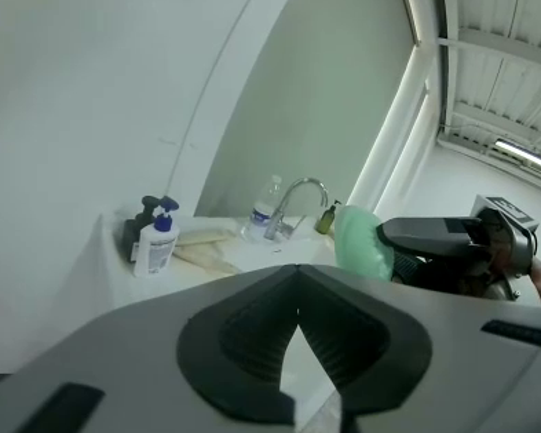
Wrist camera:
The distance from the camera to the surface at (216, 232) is 23.5 in.
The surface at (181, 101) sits 15.3 in from the camera.
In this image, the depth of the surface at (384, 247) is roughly 6.3 in.
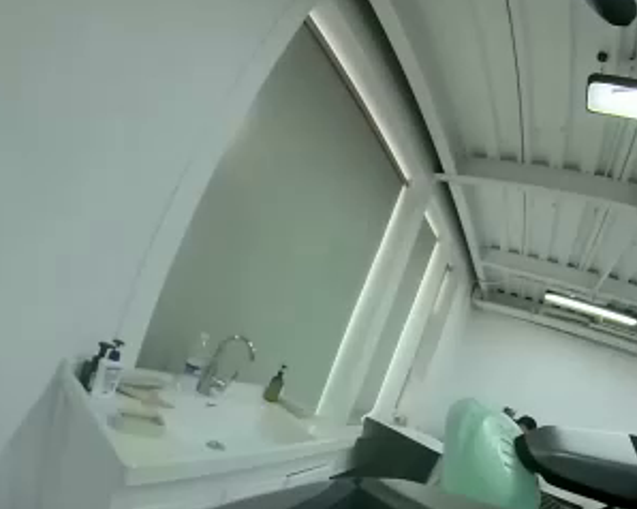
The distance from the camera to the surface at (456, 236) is 131.5 in.
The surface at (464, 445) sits 4.7 in from the camera.
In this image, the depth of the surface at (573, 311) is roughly 137.3 in.
